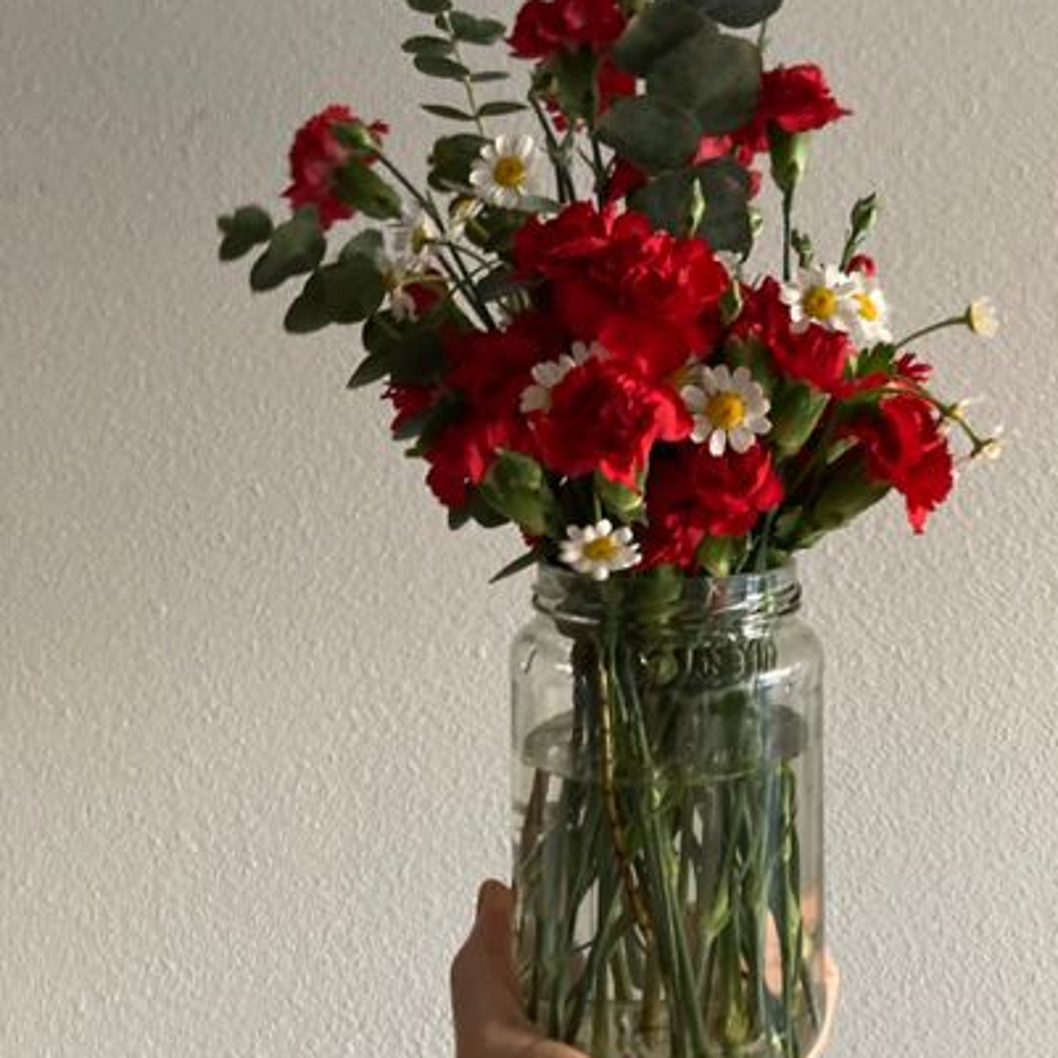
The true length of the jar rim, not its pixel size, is 8 cm.
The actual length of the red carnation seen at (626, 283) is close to 6 cm.
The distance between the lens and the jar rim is 79 cm.
